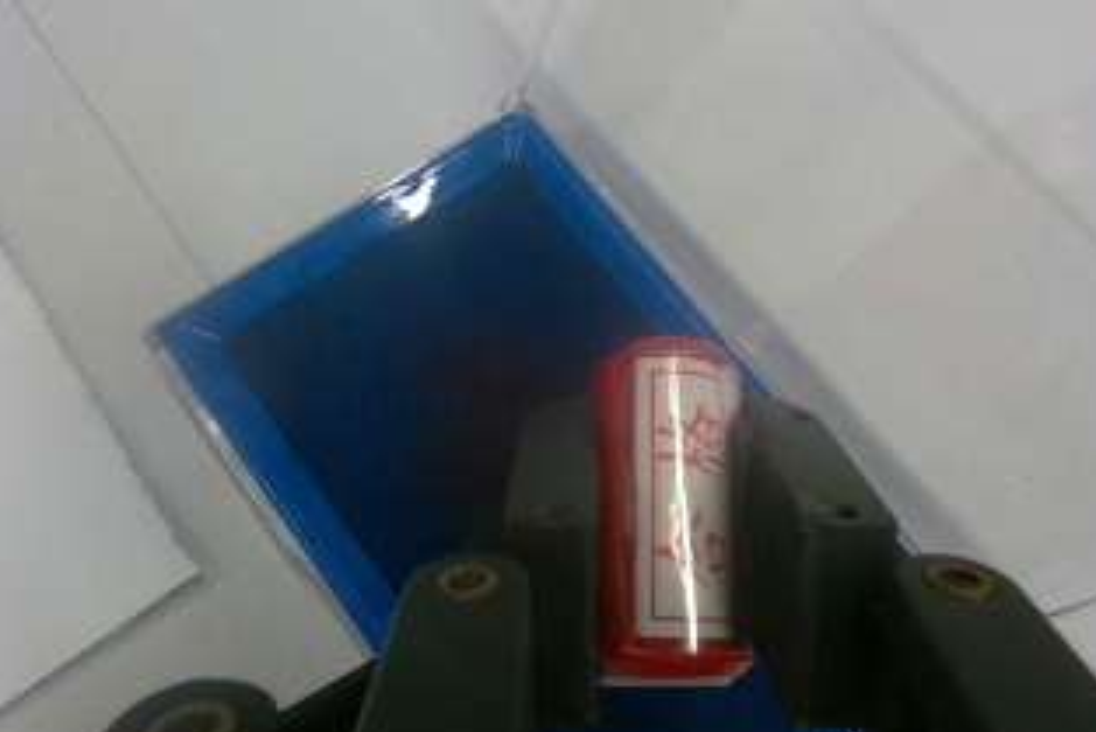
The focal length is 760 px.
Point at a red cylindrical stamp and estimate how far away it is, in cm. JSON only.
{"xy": [667, 394], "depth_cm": 9.8}
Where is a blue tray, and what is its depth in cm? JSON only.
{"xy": [369, 358], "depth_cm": 13.7}
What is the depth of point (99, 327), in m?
0.151
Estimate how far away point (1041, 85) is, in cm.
18.8
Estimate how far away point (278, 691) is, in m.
0.133
